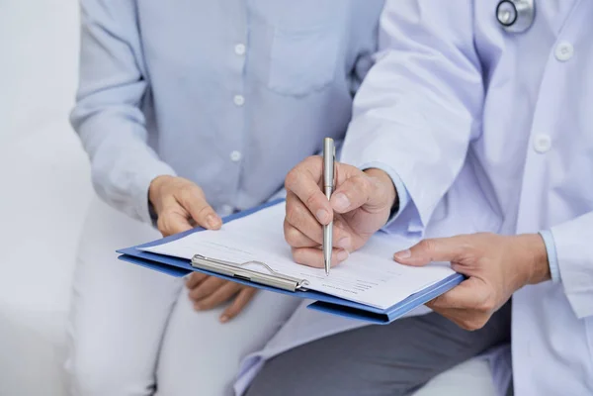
What depth would a depth sensor at the camera report for the white paper form?
1) 1.76 m
2) 0.26 m
3) 0.94 m
4) 0.50 m
3
Pick the farther one: the blue clipboard or the point at [585, 55].
1) the point at [585, 55]
2) the blue clipboard
1
does the camera sit more than 1.8 m from the point at [61, 318]
1) No
2) Yes
1
